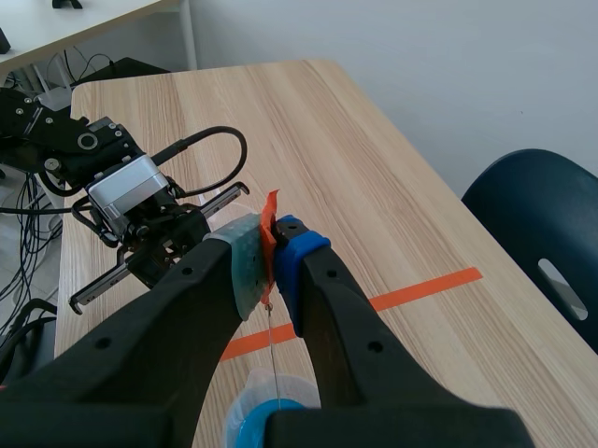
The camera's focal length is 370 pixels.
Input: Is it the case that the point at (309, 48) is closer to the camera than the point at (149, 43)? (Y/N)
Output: Y.
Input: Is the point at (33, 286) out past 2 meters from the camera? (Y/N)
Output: N.
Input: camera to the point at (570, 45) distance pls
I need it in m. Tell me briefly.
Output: The point at (570, 45) sits about 0.76 meters away.
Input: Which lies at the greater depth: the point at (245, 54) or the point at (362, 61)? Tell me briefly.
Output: My answer is the point at (245, 54).
